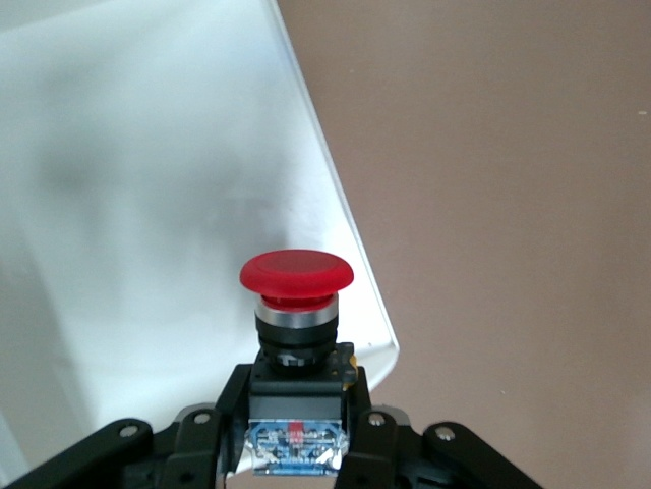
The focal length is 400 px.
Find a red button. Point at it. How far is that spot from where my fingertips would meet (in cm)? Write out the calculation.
Where the fingertips would meet: pixel (302, 389), depth: about 16.4 cm
Red button: pixel (292, 279), depth: about 13.1 cm
Forward = object depth - fingertip depth = 13.1 - 16.4 = -3.3 cm
Right of the fingertips: about -0.1 cm
Down from the fingertips: about -4.9 cm
Straight-line distance = sqrt(forward^2 + right^2 + down^2) = sqrt((-3.3)^2 + (-0.1)^2 + (-4.9)^2) = 5.9 cm
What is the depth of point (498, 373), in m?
0.407
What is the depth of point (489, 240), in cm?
38.8
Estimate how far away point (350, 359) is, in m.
0.145
